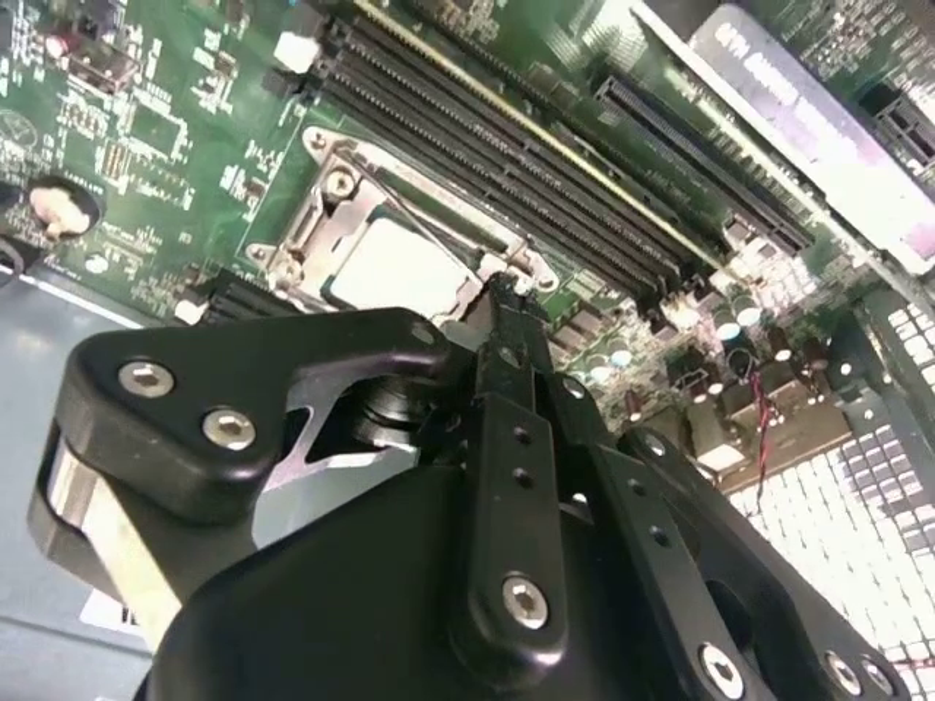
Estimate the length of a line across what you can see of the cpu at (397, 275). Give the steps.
Actual span ≈ 4.3 cm
Edges: (351, 251), (453, 306)
Apparent span = √((453 − 351)² + (306 − 251)²) = 116 px
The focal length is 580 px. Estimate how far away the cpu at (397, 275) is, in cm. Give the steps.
Depth = focal length × actual span ÷ apparent span = 580 × 4.3 ÷ 116 = 21.5 cm
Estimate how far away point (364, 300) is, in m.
0.22
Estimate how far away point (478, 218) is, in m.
0.20
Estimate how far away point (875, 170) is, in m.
0.10
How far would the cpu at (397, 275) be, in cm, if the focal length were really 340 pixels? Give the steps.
Depth = focal length × actual span ÷ apparent span = 340 × 4.3 ÷ 116 = 12.6 cm
